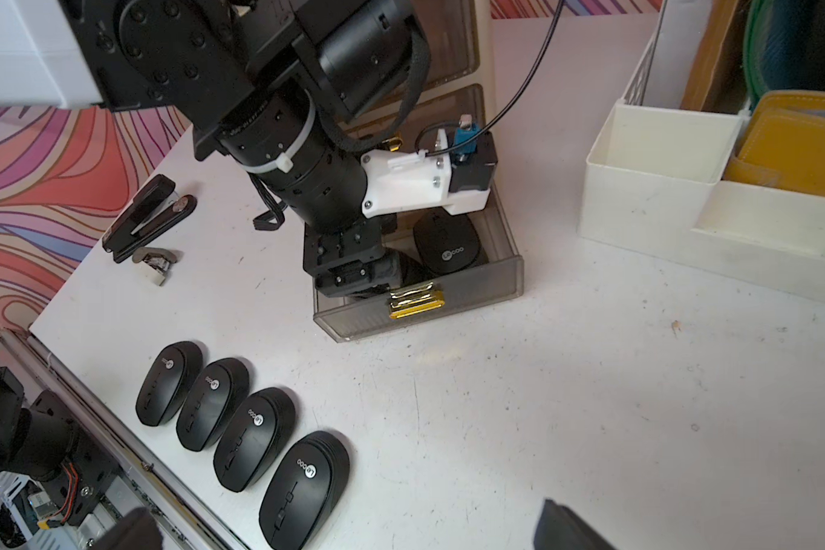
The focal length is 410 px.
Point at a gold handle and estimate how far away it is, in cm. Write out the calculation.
Pixel: (410, 302)
Opposite edges: (389, 307), (442, 293)
Span in pixels = √((442 − 389)² + (307 − 293)²) = 55 px
Real span ≈ 4.9 cm
Distance from the camera = focal length × real span ÷ span in pixels = 410 × 4.9 ÷ 55 = 36.5 cm
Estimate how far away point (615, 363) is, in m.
0.34
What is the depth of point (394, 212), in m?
0.31
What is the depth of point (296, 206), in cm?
29.5
